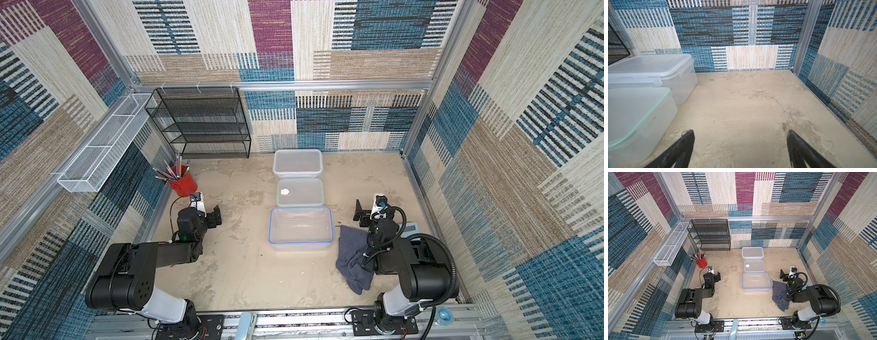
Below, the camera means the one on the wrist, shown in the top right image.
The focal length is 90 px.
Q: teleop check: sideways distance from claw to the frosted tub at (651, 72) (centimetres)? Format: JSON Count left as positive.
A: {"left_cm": 22.7}
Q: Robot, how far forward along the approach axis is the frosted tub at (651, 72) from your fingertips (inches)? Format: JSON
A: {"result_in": 6.3}
